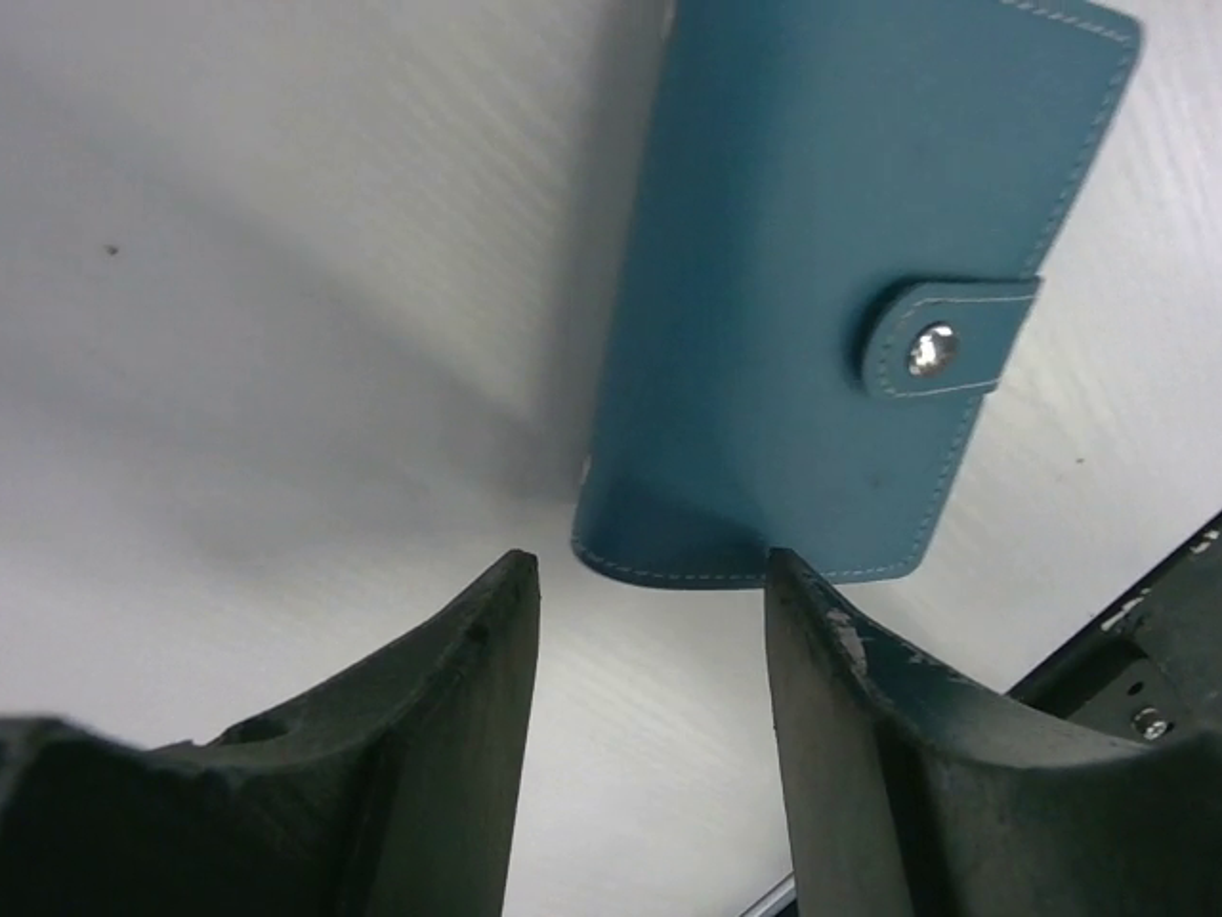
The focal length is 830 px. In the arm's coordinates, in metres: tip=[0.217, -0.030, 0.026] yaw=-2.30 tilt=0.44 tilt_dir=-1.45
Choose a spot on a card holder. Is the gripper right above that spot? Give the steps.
Card holder: at (875, 134)
Going straight down, the gripper lands at: (649, 564)
Offset right in the image ≈ 0.033 m
Offset up in the image ≈ 0.073 m
Image right, in the arm's axes = (cos(yaw), sin(yaw)) = (cos(-2.30), sin(-2.30)) = (-0.666, -0.746)
Image up, in the arm's axes = (-sin(yaw), cos(yaw)) = (0.746, -0.666)
Move = offset right × image right + offset up × image up = 0.033 × (-0.666, -0.746) + 0.073 × (0.746, -0.666) = (0.032, -0.073) m
New position = tip + move = (0.217, -0.030) + (0.032, -0.073) = (0.249, -0.103) m
Distance to move = √(0.032² + (-0.073)²) = 0.080 m
Lined up (within 0.02 m)? 0.080 ≥ 0.02, so no
